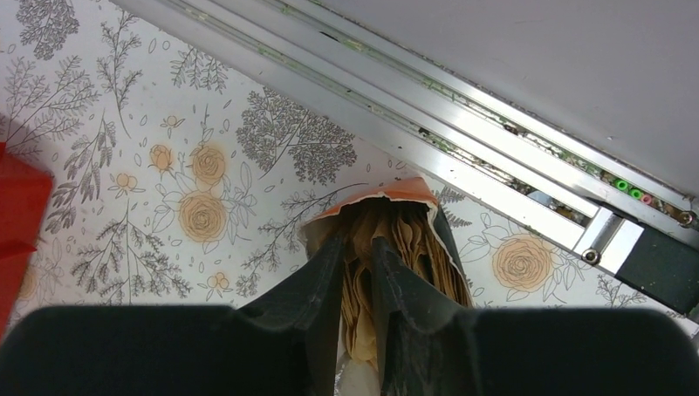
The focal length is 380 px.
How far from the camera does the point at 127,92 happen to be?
0.951ft

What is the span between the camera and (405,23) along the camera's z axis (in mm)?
295

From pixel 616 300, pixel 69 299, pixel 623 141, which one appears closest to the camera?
pixel 616 300

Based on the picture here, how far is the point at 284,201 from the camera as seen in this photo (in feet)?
0.919

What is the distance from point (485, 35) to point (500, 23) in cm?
1.3

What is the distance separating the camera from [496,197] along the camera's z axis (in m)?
0.271

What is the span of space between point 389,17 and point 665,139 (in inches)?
8.97

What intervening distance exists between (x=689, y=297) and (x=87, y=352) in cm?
35.3

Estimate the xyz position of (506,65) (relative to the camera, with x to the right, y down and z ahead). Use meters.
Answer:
(0.122, -0.102, 0.288)

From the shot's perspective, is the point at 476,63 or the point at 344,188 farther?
the point at 476,63

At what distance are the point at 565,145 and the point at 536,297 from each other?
0.121 metres

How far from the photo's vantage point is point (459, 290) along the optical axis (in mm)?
159

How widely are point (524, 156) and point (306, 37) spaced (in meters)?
0.194

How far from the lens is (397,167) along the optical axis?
264 millimetres

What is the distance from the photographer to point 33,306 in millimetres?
325

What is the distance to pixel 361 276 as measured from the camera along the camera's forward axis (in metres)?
0.163

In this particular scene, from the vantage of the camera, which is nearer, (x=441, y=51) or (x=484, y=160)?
(x=484, y=160)

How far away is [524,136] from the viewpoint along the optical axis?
0.295m

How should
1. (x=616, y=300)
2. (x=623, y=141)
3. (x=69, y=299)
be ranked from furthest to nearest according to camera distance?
(x=69, y=299) > (x=623, y=141) > (x=616, y=300)

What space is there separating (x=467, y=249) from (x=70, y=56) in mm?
334

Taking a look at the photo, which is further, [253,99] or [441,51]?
[441,51]

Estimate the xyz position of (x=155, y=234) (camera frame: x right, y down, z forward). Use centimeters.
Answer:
(-15.3, 2.9, 30.0)

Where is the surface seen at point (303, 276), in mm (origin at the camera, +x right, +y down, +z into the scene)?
(-12, 21, 100)
